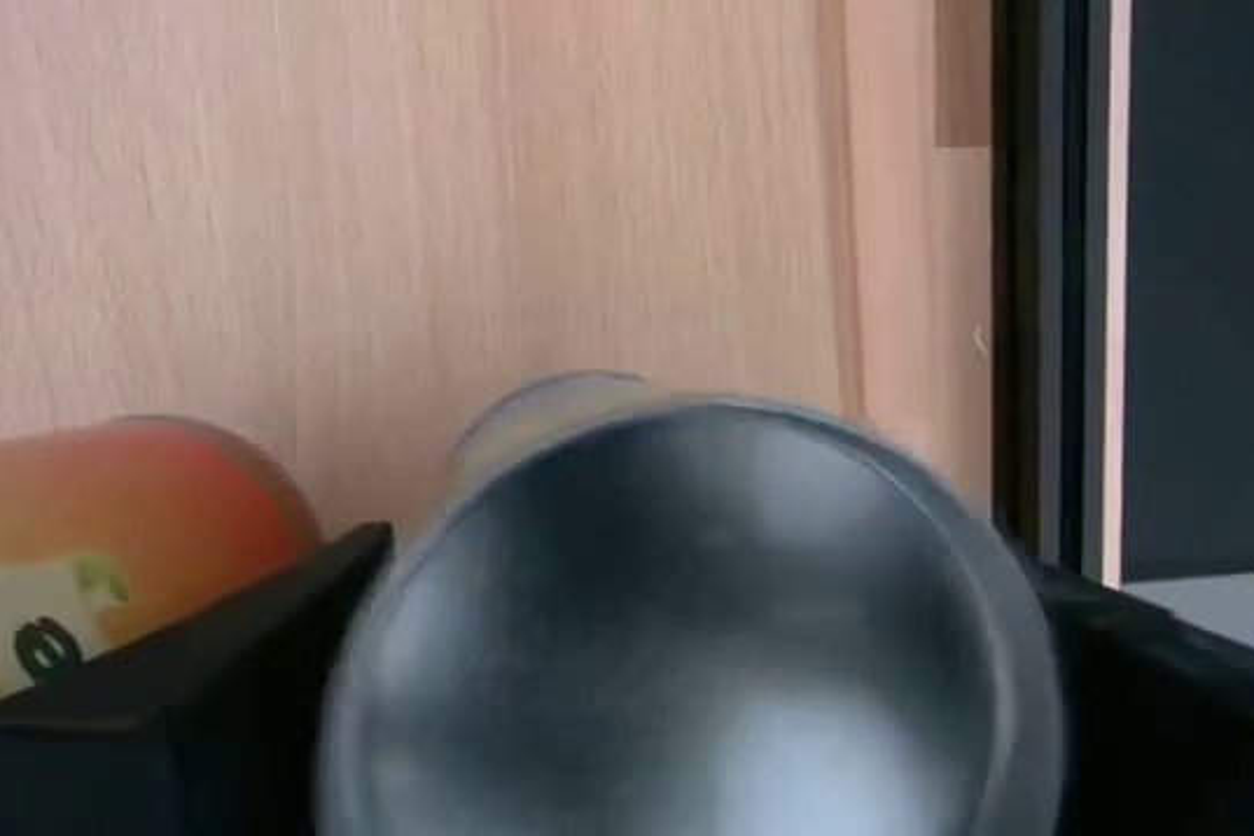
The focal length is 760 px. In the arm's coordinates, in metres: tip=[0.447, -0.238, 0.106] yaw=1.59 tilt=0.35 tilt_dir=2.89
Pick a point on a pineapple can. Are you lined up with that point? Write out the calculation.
Pineapple can: at (47, 542)
Where the gripper would land: (663, 550)
Error right in the image ≈ -0.074 m
Error up in the image ≈ 0.005 m
Image right, in the arm's axes = (cos(yaw), sin(yaw)) = (cos(1.59), sin(1.59)) = (-0.019, 1.000)
Image up, in the arm's axes = (-sin(yaw), cos(yaw)) = (-1.000, -0.019)
Move = error right × image right + error up × image up = -0.074 × (-0.019, 1.000) + 0.005 × (-1.000, -0.019) = (-0.004, -0.074) m
Goal = tip + move = (0.447, -0.238) + (-0.004, -0.074) = (0.443, -0.312) m
Length of the move = √((-0.004)² + (-0.074)²) = 0.074 m
Lined up (within 0.02 m)? 0.074 ≥ 0.02, so no
